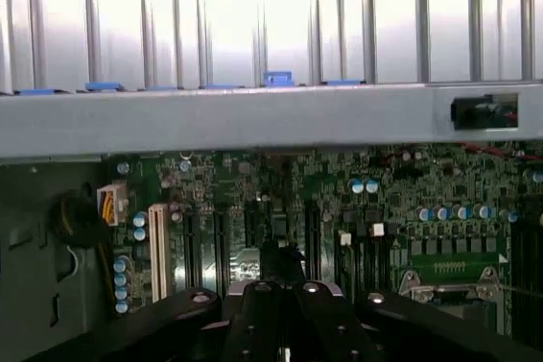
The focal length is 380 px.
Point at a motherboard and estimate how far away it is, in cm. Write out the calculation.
Pixel: (413, 221)
Edge pixels: (113, 238), (511, 238)
Apparent size = 511 - 113 = 398 px
Real size ≈ 27.4 cm
Distance from the camera = focal length × real size / apparent size = 380 × 27.4 / 398 = 26.2 cm
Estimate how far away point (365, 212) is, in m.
0.25
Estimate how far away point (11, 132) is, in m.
0.10
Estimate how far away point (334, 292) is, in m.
0.11
